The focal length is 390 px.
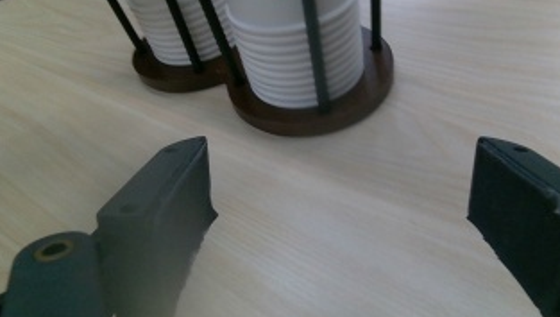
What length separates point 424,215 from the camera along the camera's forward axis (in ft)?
0.573

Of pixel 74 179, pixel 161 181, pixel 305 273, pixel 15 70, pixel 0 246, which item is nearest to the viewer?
pixel 161 181

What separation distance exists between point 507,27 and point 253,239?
0.710ft

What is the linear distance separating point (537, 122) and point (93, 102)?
0.288m

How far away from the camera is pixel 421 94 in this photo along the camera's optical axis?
224mm

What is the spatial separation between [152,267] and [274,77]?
152 mm

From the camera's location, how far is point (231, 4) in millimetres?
195

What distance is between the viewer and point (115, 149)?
0.821 ft

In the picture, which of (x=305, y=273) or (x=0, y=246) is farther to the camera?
(x=0, y=246)

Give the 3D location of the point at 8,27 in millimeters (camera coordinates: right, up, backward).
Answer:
(-281, 136, -414)

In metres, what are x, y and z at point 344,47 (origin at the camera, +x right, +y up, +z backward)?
(0.034, 0.059, -0.201)

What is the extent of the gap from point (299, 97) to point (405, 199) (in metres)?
0.079

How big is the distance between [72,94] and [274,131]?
17.7 centimetres

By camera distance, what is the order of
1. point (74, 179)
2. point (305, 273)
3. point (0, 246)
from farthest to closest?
1. point (74, 179)
2. point (0, 246)
3. point (305, 273)

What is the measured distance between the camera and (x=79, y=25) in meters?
0.384

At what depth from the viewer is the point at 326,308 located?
159 millimetres

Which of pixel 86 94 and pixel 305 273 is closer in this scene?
pixel 305 273

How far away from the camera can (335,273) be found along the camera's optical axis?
167mm

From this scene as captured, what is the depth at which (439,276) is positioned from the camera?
0.512 feet

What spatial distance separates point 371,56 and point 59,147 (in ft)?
0.691

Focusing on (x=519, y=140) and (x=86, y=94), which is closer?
(x=519, y=140)

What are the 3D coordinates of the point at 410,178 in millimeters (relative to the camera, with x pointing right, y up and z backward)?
(65, -10, -189)

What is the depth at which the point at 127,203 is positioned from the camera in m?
0.072
